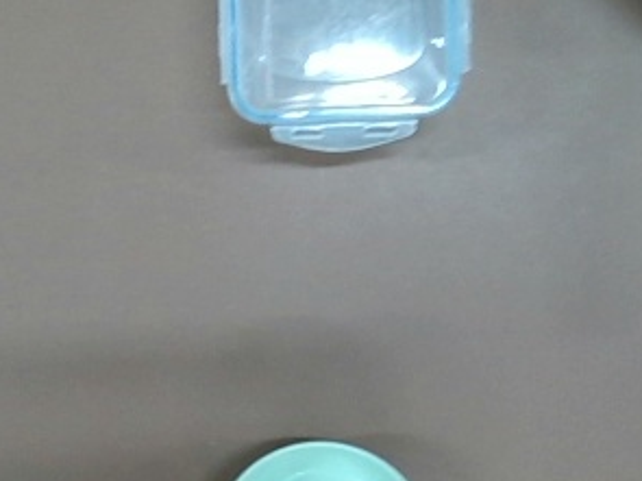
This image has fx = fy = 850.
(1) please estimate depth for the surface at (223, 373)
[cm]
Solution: It's about 56.9 cm away.
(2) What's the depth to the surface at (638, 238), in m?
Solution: Around 0.565 m.
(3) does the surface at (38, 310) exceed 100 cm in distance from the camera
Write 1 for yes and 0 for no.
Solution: 0
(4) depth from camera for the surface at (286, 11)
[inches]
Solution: It's roughly 20.0 in from the lens.
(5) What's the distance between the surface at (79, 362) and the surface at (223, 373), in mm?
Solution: I'd say 99 mm.
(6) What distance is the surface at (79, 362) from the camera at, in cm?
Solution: Roughly 56.3 cm.
